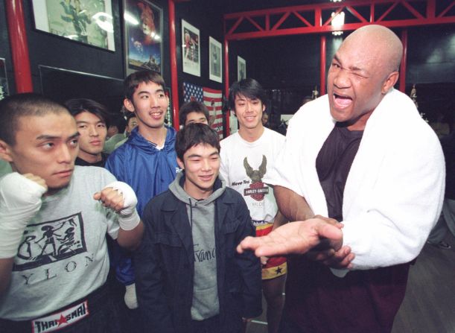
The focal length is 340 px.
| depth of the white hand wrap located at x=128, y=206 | 97.9 cm |
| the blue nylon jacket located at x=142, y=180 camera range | 132.4 cm |
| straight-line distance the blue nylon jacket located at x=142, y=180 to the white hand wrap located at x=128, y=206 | 35.4 cm |
